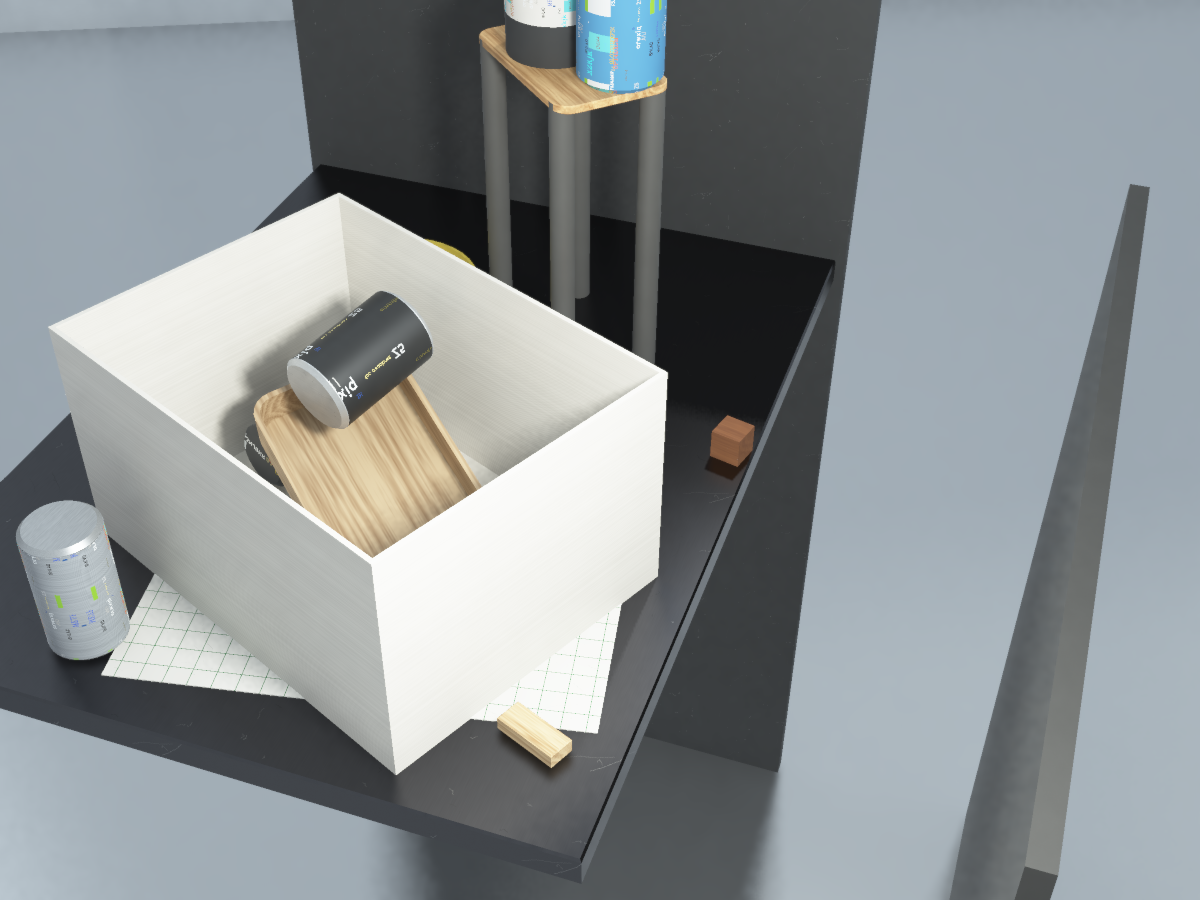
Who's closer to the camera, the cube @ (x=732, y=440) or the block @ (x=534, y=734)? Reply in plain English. Of the cube @ (x=732, y=440) and the block @ (x=534, y=734), nearest the camera position is the block.
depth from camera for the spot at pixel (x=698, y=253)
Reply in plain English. The depth at the spot at pixel (x=698, y=253) is 5.7 ft.
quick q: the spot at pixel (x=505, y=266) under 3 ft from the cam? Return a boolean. False
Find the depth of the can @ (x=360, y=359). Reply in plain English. The image puts the can @ (x=360, y=359) at a depth of 4.2 ft.
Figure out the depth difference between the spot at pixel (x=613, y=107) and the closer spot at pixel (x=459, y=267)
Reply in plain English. The spot at pixel (x=613, y=107) is more remote from the camera than the spot at pixel (x=459, y=267) by 1.3 ft.
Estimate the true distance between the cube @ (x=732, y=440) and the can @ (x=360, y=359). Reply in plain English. A string stretched from the cube @ (x=732, y=440) to the can @ (x=360, y=359) would measure 1.2 ft.
